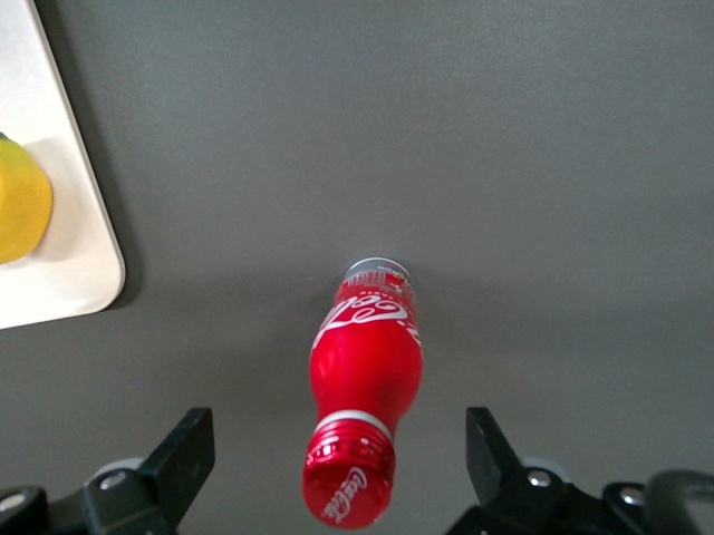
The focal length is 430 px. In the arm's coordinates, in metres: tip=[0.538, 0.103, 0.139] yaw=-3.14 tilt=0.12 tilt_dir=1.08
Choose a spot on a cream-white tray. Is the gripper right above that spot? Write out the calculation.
Cream-white tray: at (70, 275)
Spot straight below the gripper: (335, 415)
Error right in the image: about -0.201 m
Error up in the image: about 0.018 m
Image right, in the arm's axes = (cos(yaw), sin(yaw)) = (cos(-3.14), sin(-3.14)) = (-1.000, -0.002)
Image up, in the arm's axes = (-sin(yaw), cos(yaw)) = (0.002, -1.000)
Move = error right * image right + error up * image up = -0.201 * (-1.000, -0.002) + 0.018 * (0.002, -1.000) = (0.201, -0.018) m
New position = tip + move = (0.538, 0.103) + (0.201, -0.018) = (0.739, 0.085) m
Length of the move = sqrt(0.201^2 + (-0.018)^2) = 0.202 m
Lined up (within 0.02 m)? 0.202 >= 0.02, so no
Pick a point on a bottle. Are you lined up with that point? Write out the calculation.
Bottle: at (365, 357)
Spot straight below the gripper: (335, 415)
Error right in the image: about 0.011 m
Error up in the image: about 0.020 m
Image right, in the arm's axes = (cos(yaw), sin(yaw)) = (cos(-3.14), sin(-3.14)) = (-1.000, -0.002)
Image up, in the arm's axes = (-sin(yaw), cos(yaw)) = (0.002, -1.000)
Move = error right * image right + error up * image up = 0.011 * (-1.000, -0.002) + 0.020 * (0.002, -1.000) = (-0.011, -0.020) m
New position = tip + move = (0.538, 0.103) + (-0.011, -0.020) = (0.527, 0.083) m
Length of the move = sqrt((-0.011)^2 + (-0.020)^2) = 0.023 m
Lined up (within 0.02 m)? 0.023 >= 0.02, so no
